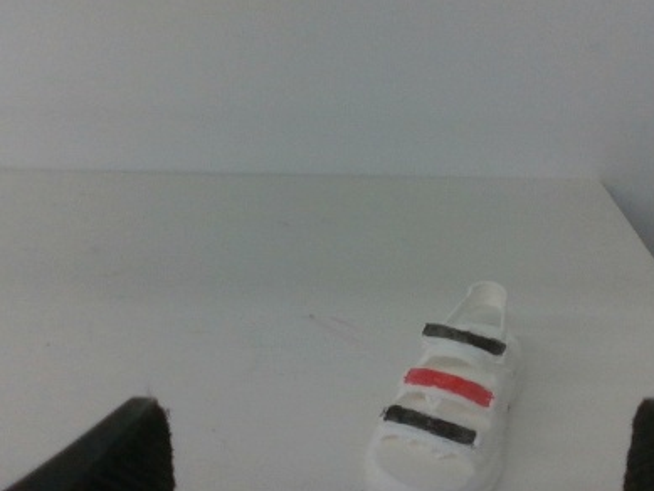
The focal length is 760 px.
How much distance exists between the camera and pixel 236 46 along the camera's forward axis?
1.966 feet

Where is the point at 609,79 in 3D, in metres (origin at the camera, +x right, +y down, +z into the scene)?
(0.226, -0.132, 0.603)

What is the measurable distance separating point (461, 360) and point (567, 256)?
21.2 cm

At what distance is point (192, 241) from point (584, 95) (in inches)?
13.08

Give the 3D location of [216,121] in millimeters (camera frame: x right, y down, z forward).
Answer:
(-91, -101, 627)

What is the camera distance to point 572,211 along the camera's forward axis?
57.9 cm

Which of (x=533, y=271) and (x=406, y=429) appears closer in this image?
(x=406, y=429)

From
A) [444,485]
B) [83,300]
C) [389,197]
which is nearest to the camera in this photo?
[444,485]

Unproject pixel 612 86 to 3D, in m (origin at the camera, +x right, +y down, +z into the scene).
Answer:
(0.230, -0.128, 0.606)

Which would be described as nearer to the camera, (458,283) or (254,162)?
(458,283)

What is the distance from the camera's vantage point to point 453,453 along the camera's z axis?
0.31 meters

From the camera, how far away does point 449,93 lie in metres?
0.61

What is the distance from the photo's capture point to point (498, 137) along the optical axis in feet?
2.06

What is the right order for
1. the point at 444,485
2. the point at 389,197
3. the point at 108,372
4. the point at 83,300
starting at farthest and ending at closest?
the point at 389,197 > the point at 83,300 > the point at 108,372 > the point at 444,485

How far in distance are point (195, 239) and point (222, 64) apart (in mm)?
150

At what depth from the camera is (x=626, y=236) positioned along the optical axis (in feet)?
1.76

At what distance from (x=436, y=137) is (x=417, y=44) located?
78 mm

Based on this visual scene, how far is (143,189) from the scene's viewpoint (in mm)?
640

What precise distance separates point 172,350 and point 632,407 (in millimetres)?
242

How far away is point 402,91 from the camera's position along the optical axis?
613 millimetres

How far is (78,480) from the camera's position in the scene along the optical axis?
3.46 inches

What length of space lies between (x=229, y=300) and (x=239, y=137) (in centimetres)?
20.5

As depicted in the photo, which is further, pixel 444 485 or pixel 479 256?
pixel 479 256
